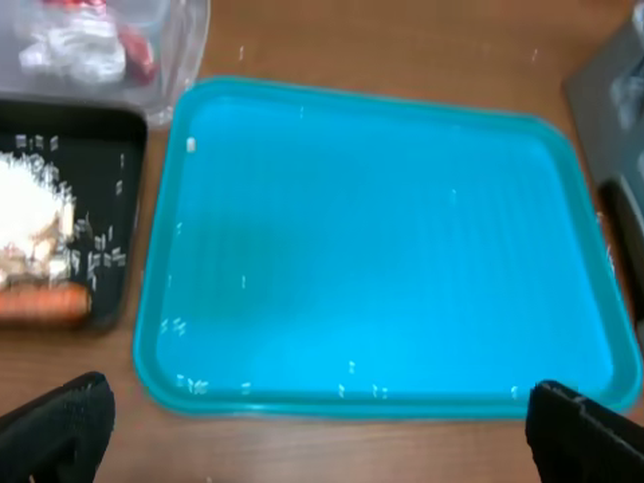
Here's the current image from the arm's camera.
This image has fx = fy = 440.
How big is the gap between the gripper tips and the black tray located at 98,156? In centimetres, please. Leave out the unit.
35.3
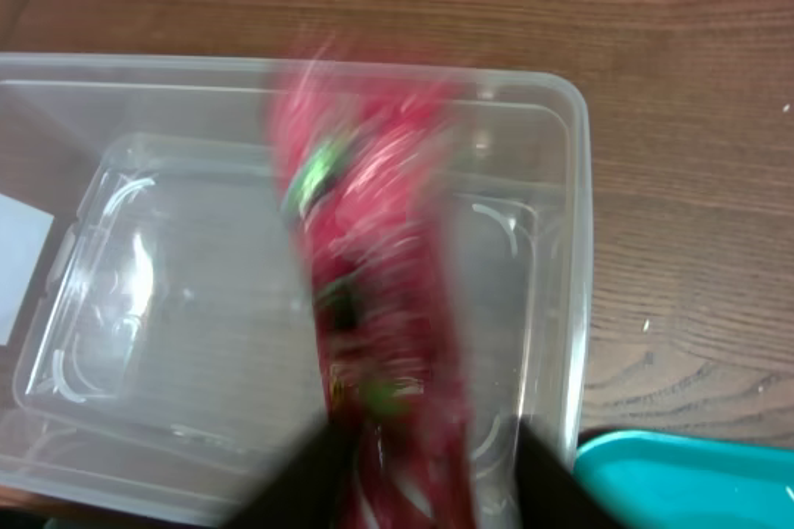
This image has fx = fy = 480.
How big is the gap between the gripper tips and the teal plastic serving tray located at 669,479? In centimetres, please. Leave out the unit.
20.2
